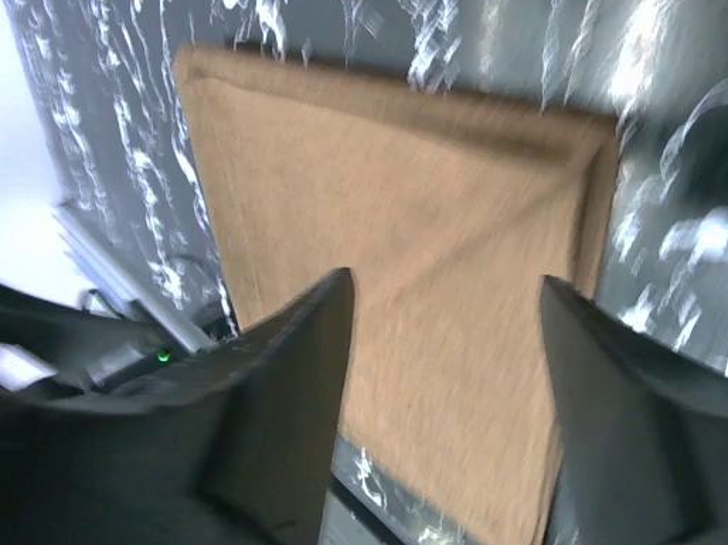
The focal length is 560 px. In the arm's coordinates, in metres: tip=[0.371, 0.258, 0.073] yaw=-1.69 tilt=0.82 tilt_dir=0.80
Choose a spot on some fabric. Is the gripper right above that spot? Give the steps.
Fabric: pixel (456, 197)
Where the gripper would land: (548, 220)
Gap right in the image ≈ -0.039 m
Gap up in the image ≈ -0.002 m
Image right, in the arm's axes = (cos(yaw), sin(yaw)) = (cos(-1.69), sin(-1.69)) = (-0.119, -0.993)
Image up, in the arm's axes = (-sin(yaw), cos(yaw)) = (0.993, -0.119)
Move = gap right × image right + gap up × image up = -0.039 × (-0.119, -0.993) + (-0.002) × (0.993, -0.119) = (0.003, 0.039) m
Goal = tip + move = (0.371, 0.258) + (0.003, 0.039) = (0.374, 0.297) m
Length of the move = √(0.003² + 0.039²) = 0.039 m
Lined up (within 0.02 m)? 0.039 ≥ 0.02, so no
